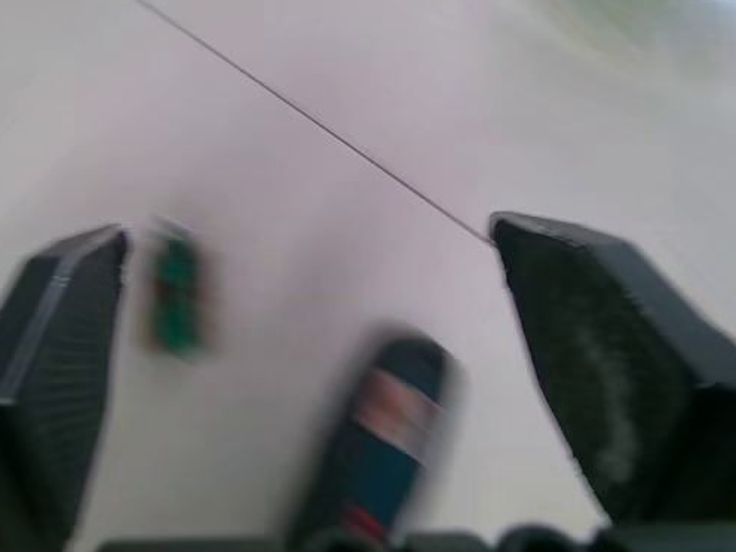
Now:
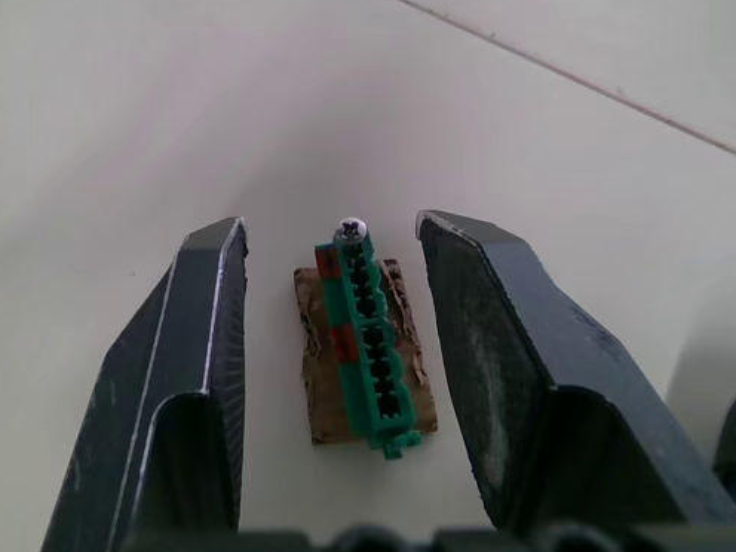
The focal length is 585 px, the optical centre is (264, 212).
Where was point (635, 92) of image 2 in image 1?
[365, 155]
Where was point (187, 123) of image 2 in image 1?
[80, 147]
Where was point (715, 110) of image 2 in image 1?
[409, 171]
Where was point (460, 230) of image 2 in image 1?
on the gripper
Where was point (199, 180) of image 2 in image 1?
[82, 184]
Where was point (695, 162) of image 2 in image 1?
[386, 202]
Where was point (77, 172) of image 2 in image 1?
[5, 172]
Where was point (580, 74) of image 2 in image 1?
[335, 139]
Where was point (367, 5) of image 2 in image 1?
[211, 76]
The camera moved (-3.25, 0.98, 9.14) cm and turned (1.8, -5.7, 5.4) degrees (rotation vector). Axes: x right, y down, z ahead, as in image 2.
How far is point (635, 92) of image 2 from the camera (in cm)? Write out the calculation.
Match in image 1: (365, 155)
Lens distortion: small
Corrected for the turn = (365, 155) rotated by (-1.8, 5.7, -5.4) degrees = (421, 160)
Parallax in x = 421 − 635 = -214 px
Pixels from centre = 421 − 264 = 157 px
Depth = (focal length × move right − pixels from centre × move ahead) ÷ parallax = (585 × (-3.25) − 157 × 9.14) ÷ (-214) = (-1901.25 − 1434.98) ÷ (-214) = -3336.23 ÷ (-214) = 15.6 cm
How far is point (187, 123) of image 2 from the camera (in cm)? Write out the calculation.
Match in image 1: (80, 147)
Lens distortion: small
Corrected for the turn = (80, 147) rotated by (-1.8, 5.7, -5.4) degrees = (138, 181)
Parallax in y = 181 − 123 = 58 px
Pixels from centre = 181 − 212 = -31 px
Depth = (focal length × move down − pixels from centre × move ahead) ÷ parallax = (585 × 0.98 − (-31) × 9.14) ÷ 58 = (573.3 − (-283.34)) ÷ 58 = 856.64 ÷ 58 = 14.8 cm
